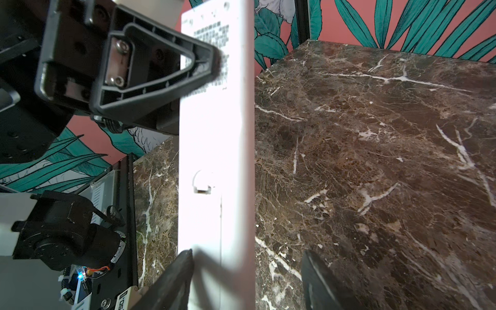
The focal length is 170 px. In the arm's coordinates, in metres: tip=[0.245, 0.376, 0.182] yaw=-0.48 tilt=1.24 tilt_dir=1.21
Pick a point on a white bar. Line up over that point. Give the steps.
White bar: pixel (216, 221)
Spot straight below the gripper: (244, 260)
Error right in the image ≈ -0.008 m
Error up in the image ≈ 0.013 m
Image right, in the arm's axes = (cos(yaw), sin(yaw)) = (cos(-0.48), sin(-0.48)) = (0.887, -0.462)
Image up, in the arm's axes = (-sin(yaw), cos(yaw)) = (0.462, 0.887)
Move = error right × image right + error up × image up = -0.008 × (0.887, -0.462) + 0.013 × (0.462, 0.887) = (-0.001, 0.015) m
Target = tip + move = (0.245, 0.376) + (-0.001, 0.015) = (0.244, 0.391) m
Length of the move = √((-0.001)² + 0.015²) = 0.015 m
Already lined up (within 0.02 m)? 0.015 < 0.02, so yes
